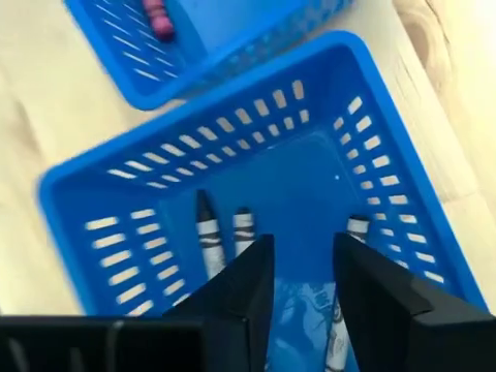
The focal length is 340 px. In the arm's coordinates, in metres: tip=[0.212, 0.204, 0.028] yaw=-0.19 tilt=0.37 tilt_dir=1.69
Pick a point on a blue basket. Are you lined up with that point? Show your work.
Blue basket: pixel (288, 141)
Going straight down, the gripper lands at: (310, 228)
Error right in the image ≈ -0.011 m
Error up in the image ≈ 0.040 m
Image right, in the arm's axes = (cos(yaw), sin(yaw)) = (cos(-0.19), sin(-0.19)) = (0.982, -0.189)
Image up, in the arm's axes = (-sin(yaw), cos(yaw)) = (0.189, 0.982)
Move = error right × image right + error up × image up = -0.011 × (0.982, -0.189) + 0.040 × (0.189, 0.982) = (-0.003, 0.041) m
Target = tip + move = (0.212, 0.204) + (-0.003, 0.041) = (0.209, 0.245) m
Length of the move = √((-0.003)² + 0.041²) = 0.041 m
Lined up (within 0.02 m)? 0.041 ≥ 0.02, so no
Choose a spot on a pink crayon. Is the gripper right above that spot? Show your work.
Pink crayon: pixel (164, 34)
Going straight down, the gripper lands at: (310, 228)
Error right in the image ≈ -0.067 m
Error up in the image ≈ 0.088 m
Image right, in the arm's axes = (cos(yaw), sin(yaw)) = (cos(-0.19), sin(-0.19)) = (0.982, -0.189)
Image up, in the arm's axes = (-sin(yaw), cos(yaw)) = (0.189, 0.982)
Move = error right × image right + error up × image up = -0.067 × (0.982, -0.189) + 0.088 × (0.189, 0.982) = (-0.049, 0.099) m
Target = tip + move = (0.212, 0.204) + (-0.049, 0.099) = (0.163, 0.303) m
Length of the move = √((-0.049)² + 0.099²) = 0.110 m
Lined up (within 0.02 m)? 0.110 ≥ 0.02, so no
